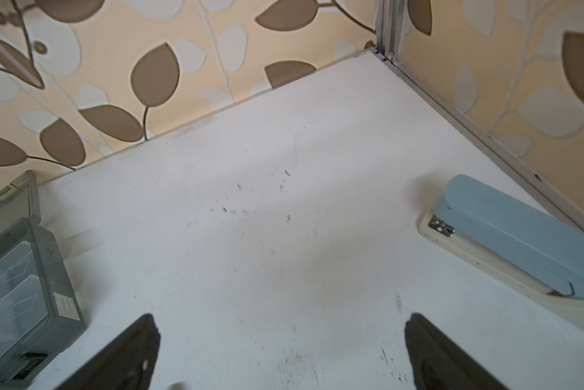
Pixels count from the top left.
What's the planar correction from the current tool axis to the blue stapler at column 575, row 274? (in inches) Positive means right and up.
(8.1, -1.7)
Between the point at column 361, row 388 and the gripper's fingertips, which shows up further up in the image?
the gripper's fingertips
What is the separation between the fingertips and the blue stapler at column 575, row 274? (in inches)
8.8
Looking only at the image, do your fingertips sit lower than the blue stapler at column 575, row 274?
yes
